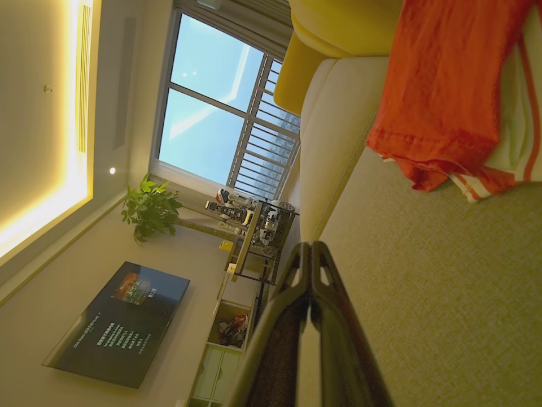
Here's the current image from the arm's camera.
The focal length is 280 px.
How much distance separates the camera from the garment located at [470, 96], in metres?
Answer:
roughly 0.15m
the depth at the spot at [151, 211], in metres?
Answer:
roughly 3.65m
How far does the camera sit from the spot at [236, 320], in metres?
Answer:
roughly 2.81m
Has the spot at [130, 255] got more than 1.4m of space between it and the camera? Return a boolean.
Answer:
true
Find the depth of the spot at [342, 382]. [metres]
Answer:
roughly 0.05m
